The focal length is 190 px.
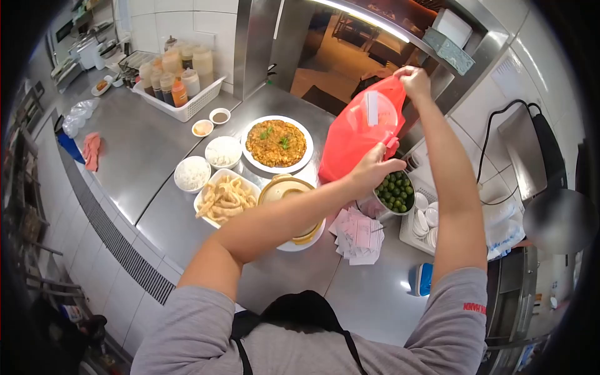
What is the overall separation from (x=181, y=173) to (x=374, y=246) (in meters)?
0.528

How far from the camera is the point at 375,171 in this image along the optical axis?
0.258 m

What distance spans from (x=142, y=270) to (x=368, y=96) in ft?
5.300

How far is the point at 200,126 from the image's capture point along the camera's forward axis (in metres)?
0.546

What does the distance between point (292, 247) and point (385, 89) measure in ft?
1.530

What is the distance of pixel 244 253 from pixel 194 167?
1.016 feet

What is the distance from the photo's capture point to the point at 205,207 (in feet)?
1.410

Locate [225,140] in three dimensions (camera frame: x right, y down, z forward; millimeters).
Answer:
(-200, -133, 515)

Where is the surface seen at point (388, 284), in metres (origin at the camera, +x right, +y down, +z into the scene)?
(0.383, 0.403, 0.654)

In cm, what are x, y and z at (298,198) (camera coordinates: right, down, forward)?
(0.4, 1.5, 26.3)

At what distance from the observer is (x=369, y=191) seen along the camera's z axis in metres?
0.267

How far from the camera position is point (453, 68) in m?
0.244

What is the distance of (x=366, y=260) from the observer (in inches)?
18.74

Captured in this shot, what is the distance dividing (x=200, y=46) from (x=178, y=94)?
0.598 ft

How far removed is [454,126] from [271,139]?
0.551m

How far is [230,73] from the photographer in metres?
0.572

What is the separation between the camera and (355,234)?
0.474 metres

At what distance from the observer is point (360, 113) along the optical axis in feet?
1.326
